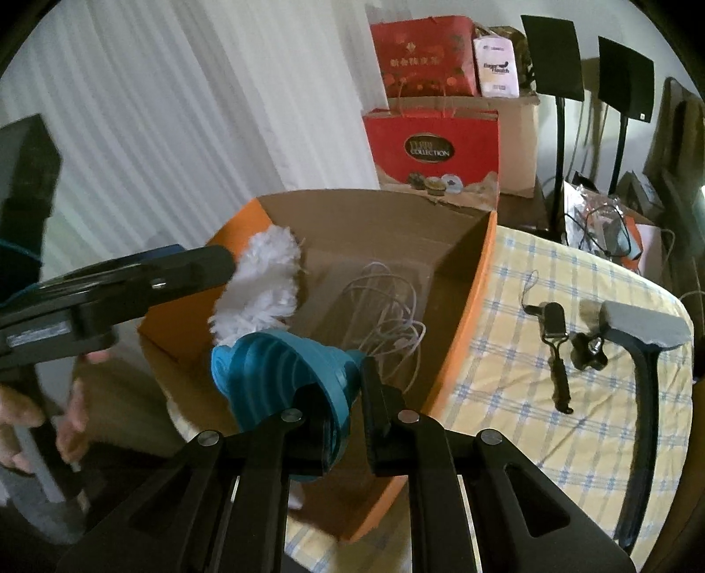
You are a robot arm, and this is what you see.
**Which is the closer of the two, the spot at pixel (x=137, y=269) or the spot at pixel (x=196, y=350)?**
The spot at pixel (x=137, y=269)

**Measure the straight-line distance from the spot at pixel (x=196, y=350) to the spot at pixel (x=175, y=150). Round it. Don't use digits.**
Thirty-one centimetres

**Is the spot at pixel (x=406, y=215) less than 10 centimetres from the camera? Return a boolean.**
False

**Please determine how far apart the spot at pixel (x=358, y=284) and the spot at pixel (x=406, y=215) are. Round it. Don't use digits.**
Nine centimetres

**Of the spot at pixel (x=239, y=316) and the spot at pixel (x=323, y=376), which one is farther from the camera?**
The spot at pixel (x=239, y=316)

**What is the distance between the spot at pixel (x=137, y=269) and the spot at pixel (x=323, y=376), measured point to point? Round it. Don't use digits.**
Eight centimetres

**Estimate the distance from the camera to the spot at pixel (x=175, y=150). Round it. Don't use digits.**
Thirty-three centimetres

